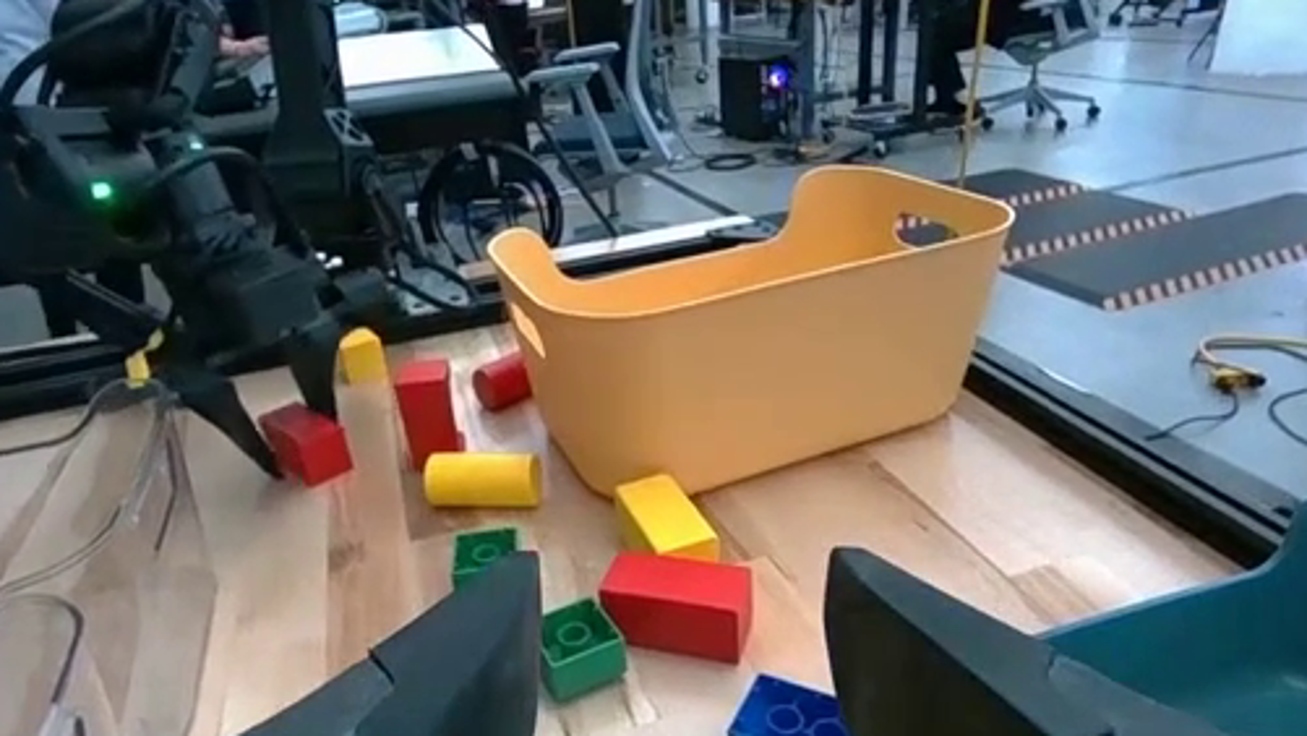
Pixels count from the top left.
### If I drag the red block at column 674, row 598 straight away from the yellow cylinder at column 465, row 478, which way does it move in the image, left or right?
Right

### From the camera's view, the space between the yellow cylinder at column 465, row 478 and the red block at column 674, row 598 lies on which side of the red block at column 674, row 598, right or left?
Left

